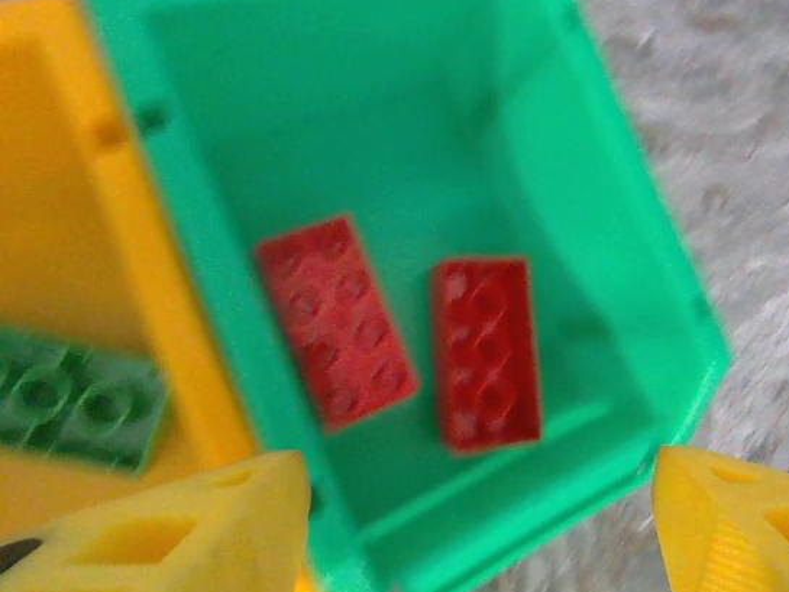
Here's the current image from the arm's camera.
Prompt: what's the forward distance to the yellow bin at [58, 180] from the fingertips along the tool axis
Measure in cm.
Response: 10.1 centimetres.

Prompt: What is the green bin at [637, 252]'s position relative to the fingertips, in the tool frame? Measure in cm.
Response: 4.6 centimetres right, then 0.5 centimetres up, then 8.1 centimetres forward.

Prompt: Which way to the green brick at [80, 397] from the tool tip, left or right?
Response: Left.

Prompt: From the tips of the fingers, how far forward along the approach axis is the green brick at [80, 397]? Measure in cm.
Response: 5.7 centimetres.

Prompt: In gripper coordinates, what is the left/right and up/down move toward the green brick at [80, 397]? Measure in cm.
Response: 11.2 centimetres left, then 3.0 centimetres down.

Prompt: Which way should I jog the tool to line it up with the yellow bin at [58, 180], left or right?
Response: Left.

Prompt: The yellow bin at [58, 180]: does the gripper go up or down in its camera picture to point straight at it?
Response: Up.

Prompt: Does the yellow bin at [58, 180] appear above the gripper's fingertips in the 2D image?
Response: Yes.

